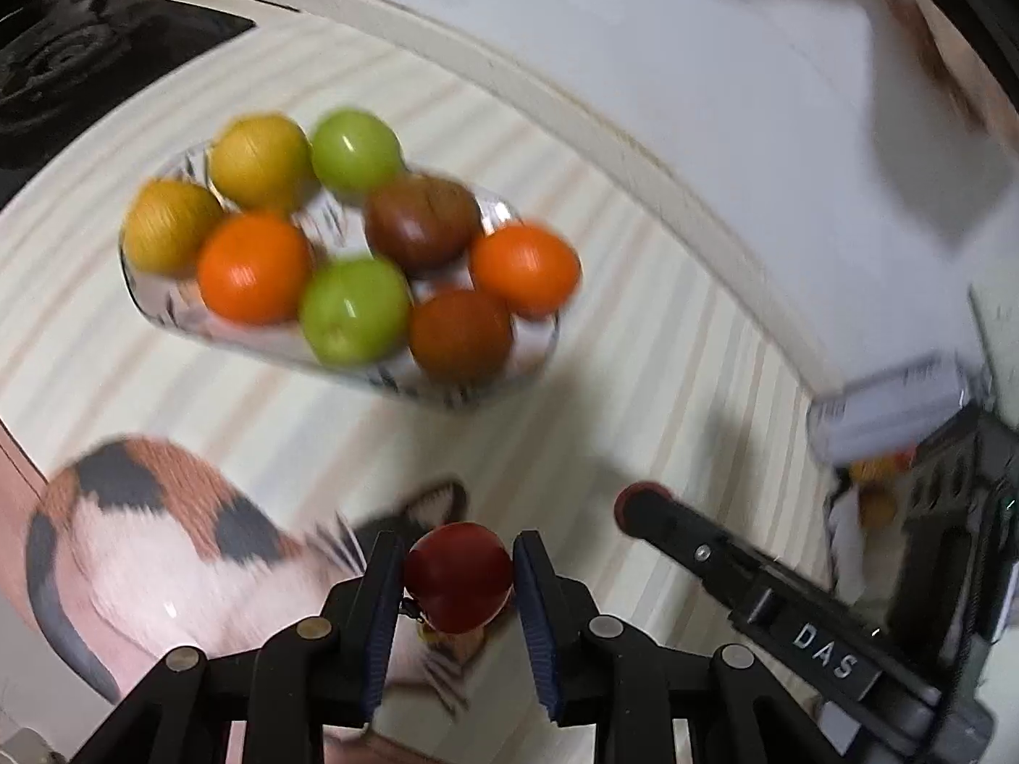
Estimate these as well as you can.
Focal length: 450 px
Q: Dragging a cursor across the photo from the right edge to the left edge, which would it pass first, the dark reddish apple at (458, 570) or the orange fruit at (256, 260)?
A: the dark reddish apple
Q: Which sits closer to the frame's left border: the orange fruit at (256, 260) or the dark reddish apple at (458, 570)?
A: the orange fruit
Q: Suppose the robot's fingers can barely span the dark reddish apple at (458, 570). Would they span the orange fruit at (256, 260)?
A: no
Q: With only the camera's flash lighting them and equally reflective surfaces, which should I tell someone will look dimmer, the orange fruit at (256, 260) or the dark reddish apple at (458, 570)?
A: the orange fruit
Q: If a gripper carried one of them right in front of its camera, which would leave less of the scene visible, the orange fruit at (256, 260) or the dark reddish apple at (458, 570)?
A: the orange fruit
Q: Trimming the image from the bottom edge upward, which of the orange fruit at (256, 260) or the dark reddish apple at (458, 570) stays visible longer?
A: the orange fruit
